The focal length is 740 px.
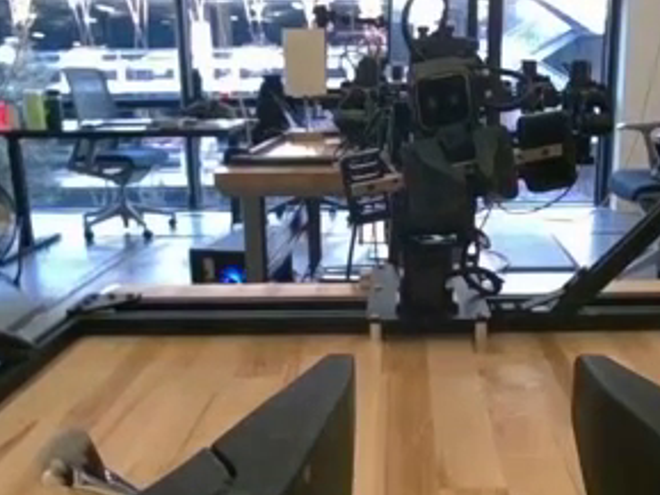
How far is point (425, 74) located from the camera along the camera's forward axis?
0.575m

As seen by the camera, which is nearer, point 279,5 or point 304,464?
point 304,464

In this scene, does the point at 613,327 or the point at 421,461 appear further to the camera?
the point at 613,327

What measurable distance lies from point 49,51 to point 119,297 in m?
3.690

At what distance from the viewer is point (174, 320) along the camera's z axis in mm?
783

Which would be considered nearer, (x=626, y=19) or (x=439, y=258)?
(x=439, y=258)

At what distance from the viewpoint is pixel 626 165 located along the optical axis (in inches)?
144.22

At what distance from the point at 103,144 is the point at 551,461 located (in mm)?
4189

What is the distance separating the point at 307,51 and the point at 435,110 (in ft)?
8.043

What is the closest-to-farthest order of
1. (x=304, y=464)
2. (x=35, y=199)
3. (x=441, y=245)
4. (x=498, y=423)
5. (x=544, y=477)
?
1. (x=304, y=464)
2. (x=544, y=477)
3. (x=498, y=423)
4. (x=441, y=245)
5. (x=35, y=199)

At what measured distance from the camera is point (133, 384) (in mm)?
657

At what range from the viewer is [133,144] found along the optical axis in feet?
14.362

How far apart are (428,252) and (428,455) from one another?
0.860 ft

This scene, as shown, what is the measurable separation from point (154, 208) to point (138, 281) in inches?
31.83

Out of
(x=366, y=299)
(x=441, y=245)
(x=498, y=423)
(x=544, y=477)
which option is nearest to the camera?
(x=544, y=477)

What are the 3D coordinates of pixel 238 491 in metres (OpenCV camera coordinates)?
(-0.008, 0.022, 0.066)

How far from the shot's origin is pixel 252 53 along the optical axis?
4.041 meters

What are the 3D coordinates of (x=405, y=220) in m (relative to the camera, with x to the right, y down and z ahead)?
(0.074, -0.026, 0.712)

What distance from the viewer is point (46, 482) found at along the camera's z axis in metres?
0.507

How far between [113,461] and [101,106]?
3811 millimetres

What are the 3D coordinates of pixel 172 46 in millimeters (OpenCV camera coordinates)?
(-831, -1075, 4077)

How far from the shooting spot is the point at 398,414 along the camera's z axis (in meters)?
0.580

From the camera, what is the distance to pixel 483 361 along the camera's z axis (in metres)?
0.669
